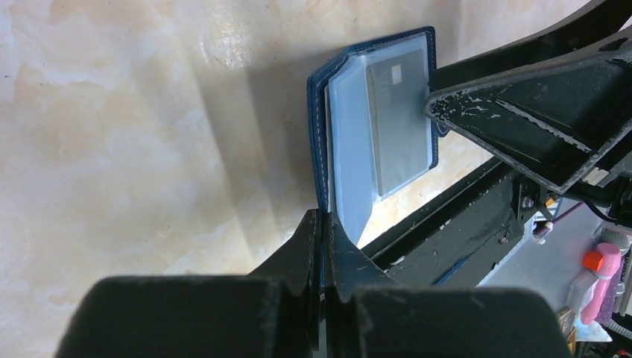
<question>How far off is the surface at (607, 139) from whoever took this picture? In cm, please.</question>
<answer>14.0</answer>
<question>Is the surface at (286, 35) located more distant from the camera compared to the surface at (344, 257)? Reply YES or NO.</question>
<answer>YES</answer>
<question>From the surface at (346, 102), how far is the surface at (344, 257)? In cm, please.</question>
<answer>8.9</answer>
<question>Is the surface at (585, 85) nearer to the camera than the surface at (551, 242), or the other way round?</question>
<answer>surface at (585, 85)</answer>
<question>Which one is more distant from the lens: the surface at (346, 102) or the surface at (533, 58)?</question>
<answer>surface at (533, 58)</answer>
